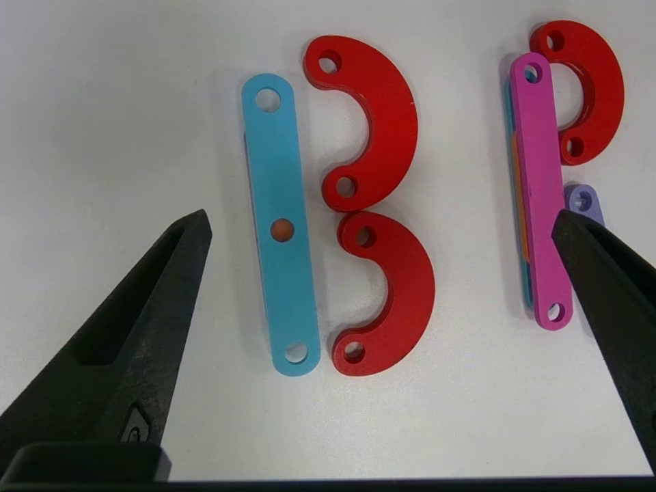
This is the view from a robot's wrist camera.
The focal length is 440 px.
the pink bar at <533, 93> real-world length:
130mm
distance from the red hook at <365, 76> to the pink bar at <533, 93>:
79mm
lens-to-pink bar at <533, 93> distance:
200mm
